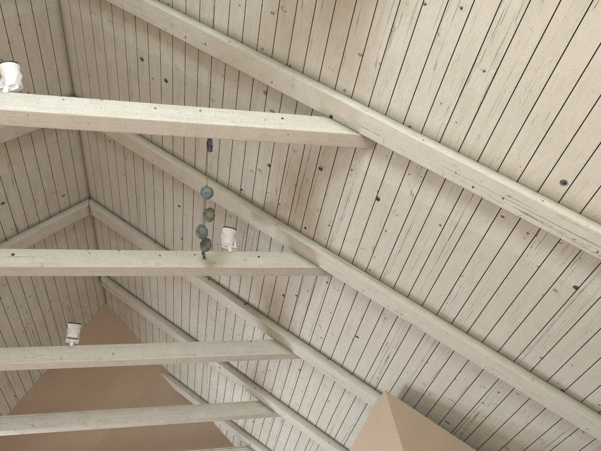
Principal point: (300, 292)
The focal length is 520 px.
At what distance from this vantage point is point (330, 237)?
197cm

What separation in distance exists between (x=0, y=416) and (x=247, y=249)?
1.57 m

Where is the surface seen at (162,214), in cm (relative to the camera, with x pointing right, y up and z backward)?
(-67, 38, -252)

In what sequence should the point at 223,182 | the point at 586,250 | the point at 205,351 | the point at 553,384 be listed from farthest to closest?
the point at 205,351 > the point at 223,182 > the point at 553,384 > the point at 586,250

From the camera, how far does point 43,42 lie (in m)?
2.13

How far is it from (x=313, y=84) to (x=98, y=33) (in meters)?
1.04

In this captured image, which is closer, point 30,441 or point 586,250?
point 586,250

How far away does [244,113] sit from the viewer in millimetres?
1552

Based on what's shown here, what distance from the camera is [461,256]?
1.69 metres

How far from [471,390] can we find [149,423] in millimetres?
1693

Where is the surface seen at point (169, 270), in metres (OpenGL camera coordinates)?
(-0.48, 0.08, -1.91)

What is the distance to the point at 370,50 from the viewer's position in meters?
1.47

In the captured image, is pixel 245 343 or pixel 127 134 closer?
pixel 127 134

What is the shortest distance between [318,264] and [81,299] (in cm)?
191

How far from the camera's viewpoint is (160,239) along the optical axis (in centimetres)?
266

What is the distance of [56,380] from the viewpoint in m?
3.39

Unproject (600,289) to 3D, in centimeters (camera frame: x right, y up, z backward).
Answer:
(86, 1, -148)

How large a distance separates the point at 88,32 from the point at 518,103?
1708 mm

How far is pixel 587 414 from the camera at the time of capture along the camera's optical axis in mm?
1710

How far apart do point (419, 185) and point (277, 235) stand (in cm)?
65

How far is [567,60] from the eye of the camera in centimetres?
121

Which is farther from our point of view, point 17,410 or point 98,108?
point 17,410

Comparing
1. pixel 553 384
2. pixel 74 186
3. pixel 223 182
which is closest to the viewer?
pixel 553 384
